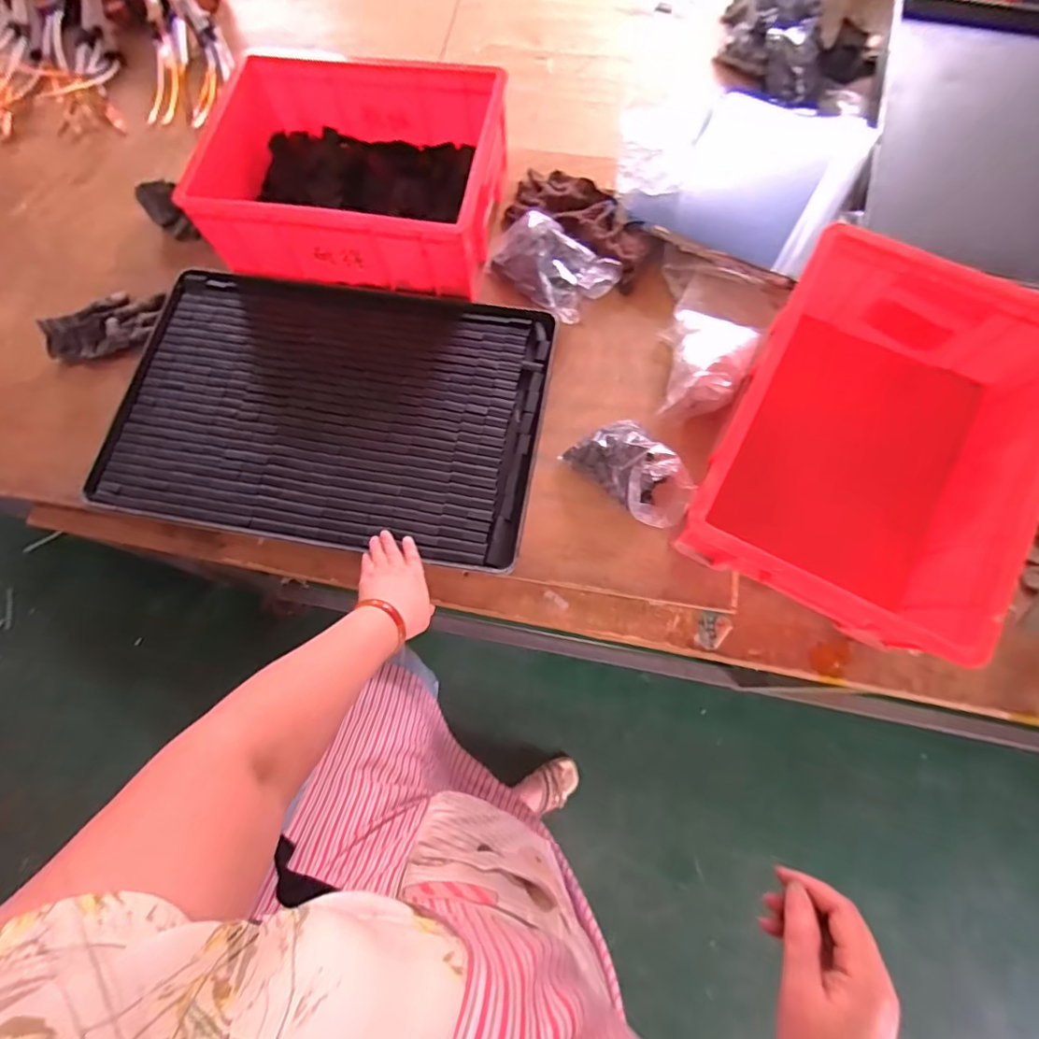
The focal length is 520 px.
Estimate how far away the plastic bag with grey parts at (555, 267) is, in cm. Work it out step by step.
Edge pixels: (506, 229), (600, 298)
Actual span ≈ 17.4 cm
Span in pixels = √((600 − 506)² + (298 − 229)²) = 117 px
Depth = focal length × actual span ÷ span in pixels = 520 × 17.4 ÷ 117 = 77.3 cm
